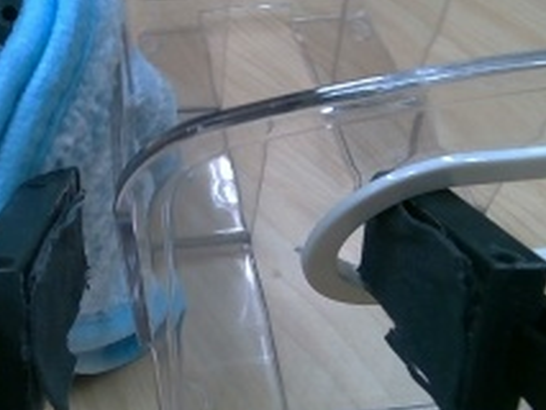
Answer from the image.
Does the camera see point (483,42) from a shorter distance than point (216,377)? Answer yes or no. no
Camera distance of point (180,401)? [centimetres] 19.2
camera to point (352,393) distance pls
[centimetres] 20.3
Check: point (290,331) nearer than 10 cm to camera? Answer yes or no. no
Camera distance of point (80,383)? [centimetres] 19.1
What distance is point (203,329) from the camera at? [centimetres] 20.9
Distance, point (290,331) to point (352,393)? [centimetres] 2.9
